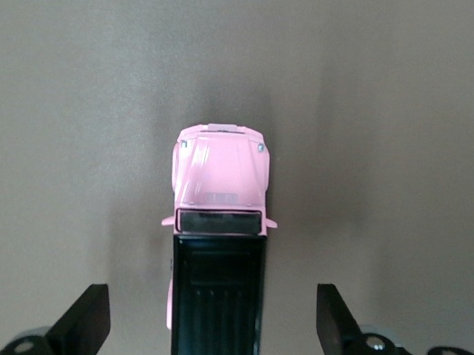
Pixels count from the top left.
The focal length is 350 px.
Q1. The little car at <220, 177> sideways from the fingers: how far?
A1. Around 3 millimetres to the right.

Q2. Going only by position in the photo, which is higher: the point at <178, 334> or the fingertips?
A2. In the photo, the fingertips appear higher than the point at <178, 334>.

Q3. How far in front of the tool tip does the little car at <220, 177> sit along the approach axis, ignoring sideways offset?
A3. Approximately 9 millimetres.

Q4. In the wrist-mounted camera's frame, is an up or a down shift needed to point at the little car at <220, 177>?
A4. Needs to go up.

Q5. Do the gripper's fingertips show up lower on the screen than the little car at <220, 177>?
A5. Yes.

